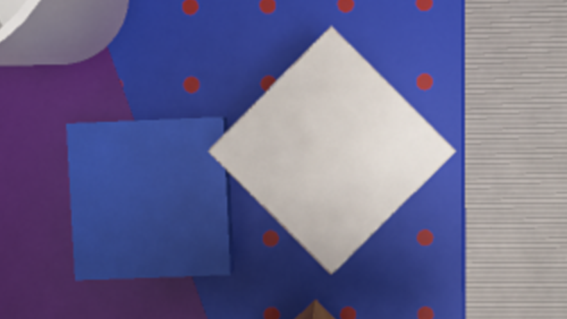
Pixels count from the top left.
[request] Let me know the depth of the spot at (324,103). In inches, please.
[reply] The spot at (324,103) sits about 8.2 in away.
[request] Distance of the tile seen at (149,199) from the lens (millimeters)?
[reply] That's 264 mm.
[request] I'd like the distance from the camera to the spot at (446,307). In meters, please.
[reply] That's 0.263 m.
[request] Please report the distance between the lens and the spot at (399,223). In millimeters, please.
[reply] Roughly 264 mm from the viewpoint.
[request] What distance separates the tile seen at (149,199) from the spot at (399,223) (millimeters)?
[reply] Around 107 mm, point to point.
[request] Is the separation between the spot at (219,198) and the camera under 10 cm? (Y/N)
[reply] N
